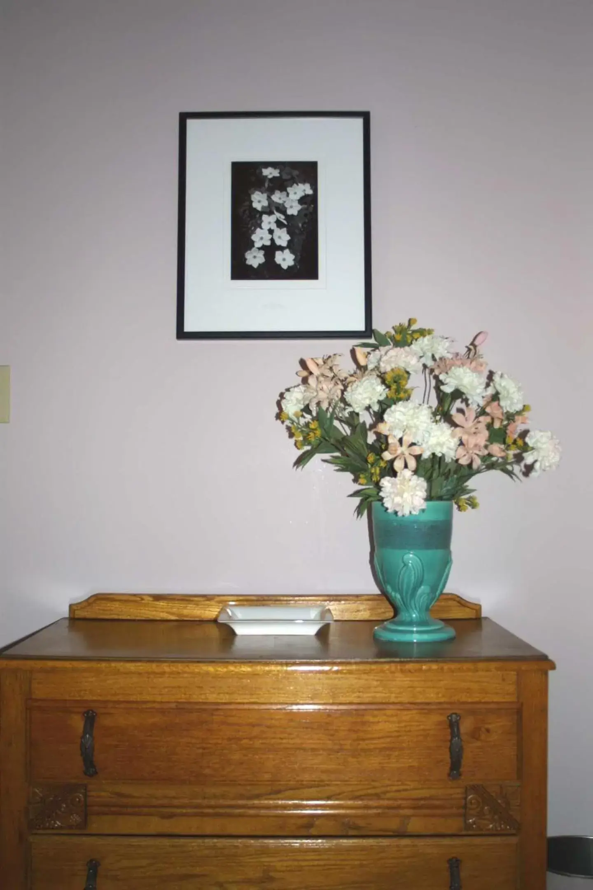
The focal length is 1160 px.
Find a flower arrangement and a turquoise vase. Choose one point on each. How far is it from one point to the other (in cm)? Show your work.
Flower arrangement: pixel (414, 425), depth ≈ 192.4 cm
Turquoise vase: pixel (412, 569), depth ≈ 201.1 cm
Offset in the image plane ≈ 24.7 cm
Depth offset = 201.1 - 192.4 = 8.7 cm
Distance = sqrt(offset in the image plane^2 + depth offset^2) = sqrt(24.7^2 + 8.7^2) = 26.2 cm
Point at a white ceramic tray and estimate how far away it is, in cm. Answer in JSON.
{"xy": [276, 619], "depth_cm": 208.8}
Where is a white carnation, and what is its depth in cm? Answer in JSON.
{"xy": [394, 359], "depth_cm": 199.1}
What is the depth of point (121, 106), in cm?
236.8
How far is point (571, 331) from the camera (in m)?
2.326
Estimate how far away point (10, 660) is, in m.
1.910
